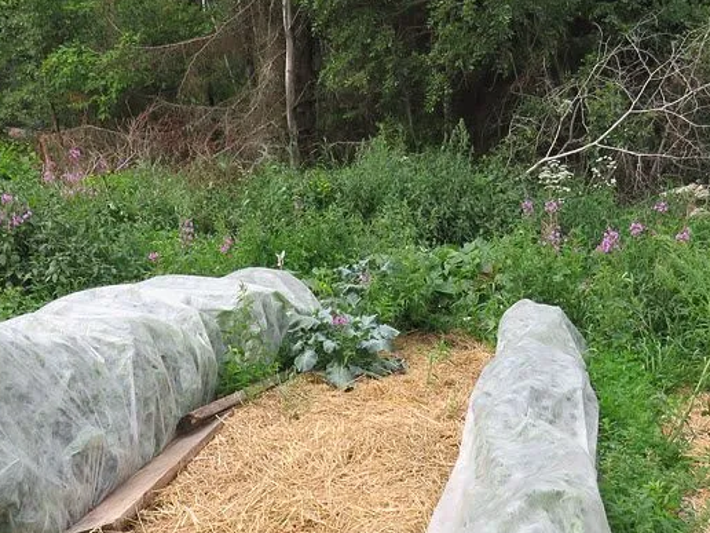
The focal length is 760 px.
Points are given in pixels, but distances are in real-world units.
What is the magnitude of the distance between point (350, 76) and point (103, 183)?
494 centimetres

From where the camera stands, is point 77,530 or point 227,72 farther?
point 227,72

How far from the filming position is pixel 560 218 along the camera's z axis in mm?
6521

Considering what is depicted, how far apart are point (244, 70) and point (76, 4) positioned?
10.2 feet

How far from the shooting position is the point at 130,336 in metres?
3.20

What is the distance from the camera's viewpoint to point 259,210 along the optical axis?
253 inches

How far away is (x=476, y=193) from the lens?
722cm

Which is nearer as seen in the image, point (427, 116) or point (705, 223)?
point (705, 223)

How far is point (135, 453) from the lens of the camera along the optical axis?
3.09 metres

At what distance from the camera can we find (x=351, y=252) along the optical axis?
230 inches

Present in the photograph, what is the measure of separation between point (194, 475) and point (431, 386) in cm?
147

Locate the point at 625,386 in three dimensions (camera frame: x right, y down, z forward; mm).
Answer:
(1318, 583, 3578)

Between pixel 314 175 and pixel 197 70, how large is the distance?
6.03m

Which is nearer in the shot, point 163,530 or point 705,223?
point 163,530

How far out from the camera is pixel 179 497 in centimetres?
294

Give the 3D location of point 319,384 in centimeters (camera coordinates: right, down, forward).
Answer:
(-19, 66, 418)

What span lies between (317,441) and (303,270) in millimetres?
2396

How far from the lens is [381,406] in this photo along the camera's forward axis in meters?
3.82

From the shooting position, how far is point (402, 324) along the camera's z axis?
16.8 feet

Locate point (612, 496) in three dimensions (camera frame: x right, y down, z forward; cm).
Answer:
(87, 77, 246)

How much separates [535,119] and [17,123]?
1018cm

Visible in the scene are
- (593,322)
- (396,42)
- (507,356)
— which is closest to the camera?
(507,356)

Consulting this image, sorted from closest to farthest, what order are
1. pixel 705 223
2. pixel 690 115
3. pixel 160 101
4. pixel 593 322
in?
pixel 593 322 → pixel 705 223 → pixel 690 115 → pixel 160 101
